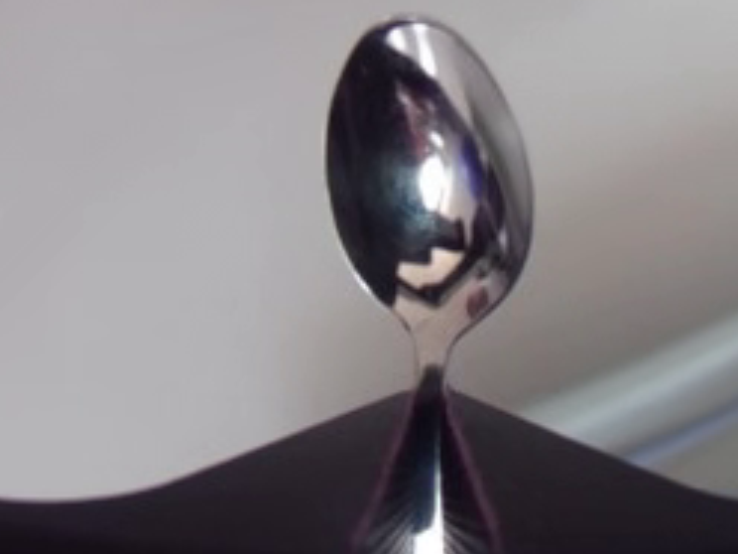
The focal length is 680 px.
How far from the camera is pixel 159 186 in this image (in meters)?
0.248

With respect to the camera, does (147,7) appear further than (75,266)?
Yes

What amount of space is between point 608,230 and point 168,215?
0.165 meters

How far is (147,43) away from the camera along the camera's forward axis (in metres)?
0.276

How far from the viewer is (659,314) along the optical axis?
9.06 inches

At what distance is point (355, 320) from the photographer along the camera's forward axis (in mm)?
229

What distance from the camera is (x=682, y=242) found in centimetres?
24.1

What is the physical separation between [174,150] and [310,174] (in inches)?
2.21

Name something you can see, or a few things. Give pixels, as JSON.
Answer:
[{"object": "steel spoon", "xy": [427, 204]}]

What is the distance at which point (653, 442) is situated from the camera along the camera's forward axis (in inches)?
8.22

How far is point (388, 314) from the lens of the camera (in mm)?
230

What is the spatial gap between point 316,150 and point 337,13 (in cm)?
7.3

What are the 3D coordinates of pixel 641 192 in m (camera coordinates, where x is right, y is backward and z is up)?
(0.107, -0.250, 0.033)

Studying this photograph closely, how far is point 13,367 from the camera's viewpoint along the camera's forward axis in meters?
0.221

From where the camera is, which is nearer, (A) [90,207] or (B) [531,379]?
(B) [531,379]

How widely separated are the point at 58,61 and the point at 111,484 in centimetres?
18.5

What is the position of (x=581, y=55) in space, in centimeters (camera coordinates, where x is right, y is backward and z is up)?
(9.3, -27.6, 9.7)
